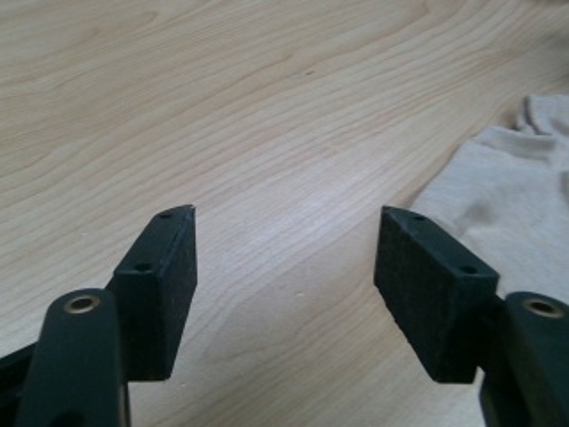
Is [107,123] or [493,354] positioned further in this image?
[107,123]

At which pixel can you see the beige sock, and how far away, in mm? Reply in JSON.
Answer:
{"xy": [550, 200], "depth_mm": 201}

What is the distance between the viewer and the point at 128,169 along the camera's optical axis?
0.600 feet

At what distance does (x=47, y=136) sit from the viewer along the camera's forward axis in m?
0.189

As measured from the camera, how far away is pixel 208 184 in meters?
0.183

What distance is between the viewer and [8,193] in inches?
6.59

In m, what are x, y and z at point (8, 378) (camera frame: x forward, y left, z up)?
(0.059, 0.045, -0.027)

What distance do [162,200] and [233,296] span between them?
0.058 m

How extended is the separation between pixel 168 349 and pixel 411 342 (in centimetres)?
5.3

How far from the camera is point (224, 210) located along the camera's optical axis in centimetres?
17.6

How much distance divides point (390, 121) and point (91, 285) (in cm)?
17.5

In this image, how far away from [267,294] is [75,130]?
0.133m

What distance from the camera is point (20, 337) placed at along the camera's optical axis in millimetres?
134

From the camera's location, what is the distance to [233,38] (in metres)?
0.256

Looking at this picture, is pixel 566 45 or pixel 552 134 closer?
pixel 552 134

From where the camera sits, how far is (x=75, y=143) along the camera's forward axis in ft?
0.619

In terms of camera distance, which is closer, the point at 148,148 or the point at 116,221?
the point at 116,221

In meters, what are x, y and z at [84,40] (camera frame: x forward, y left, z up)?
(0.239, 0.130, 0.113)
